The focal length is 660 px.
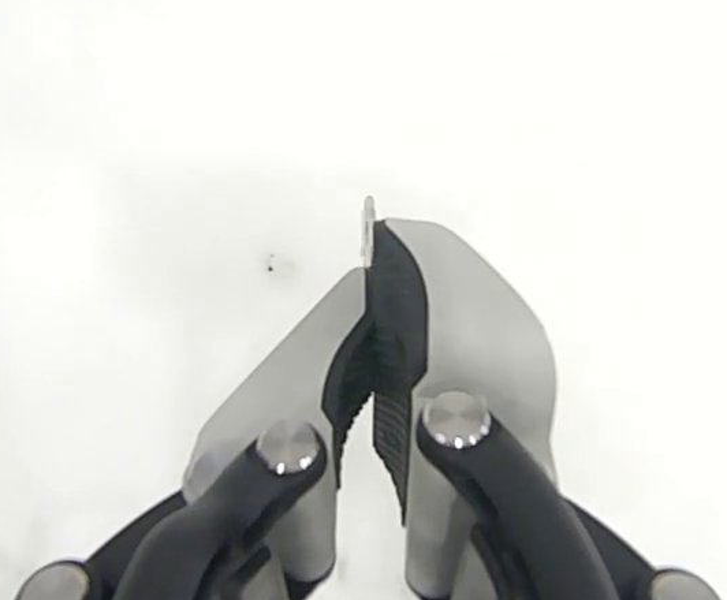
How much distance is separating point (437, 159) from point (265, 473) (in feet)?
0.35

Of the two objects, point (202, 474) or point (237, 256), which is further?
point (237, 256)

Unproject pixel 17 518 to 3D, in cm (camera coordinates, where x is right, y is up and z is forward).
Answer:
(-9.7, -6.1, 17.9)

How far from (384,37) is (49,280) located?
106 mm

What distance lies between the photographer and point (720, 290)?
0.17 metres

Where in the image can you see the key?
(368, 228)

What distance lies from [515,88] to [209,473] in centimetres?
12.1

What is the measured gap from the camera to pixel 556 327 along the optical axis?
0.547 ft

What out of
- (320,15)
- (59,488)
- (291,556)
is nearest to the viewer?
(291,556)

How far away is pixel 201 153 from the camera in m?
0.16

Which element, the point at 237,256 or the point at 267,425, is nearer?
the point at 267,425

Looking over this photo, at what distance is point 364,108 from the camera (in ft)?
0.52

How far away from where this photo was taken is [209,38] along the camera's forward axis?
0.16 m

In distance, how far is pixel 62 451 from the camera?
175 millimetres

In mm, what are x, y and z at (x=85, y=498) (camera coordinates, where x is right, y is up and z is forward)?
(-76, -54, 177)

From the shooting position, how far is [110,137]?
160mm

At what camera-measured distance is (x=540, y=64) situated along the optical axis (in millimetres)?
156
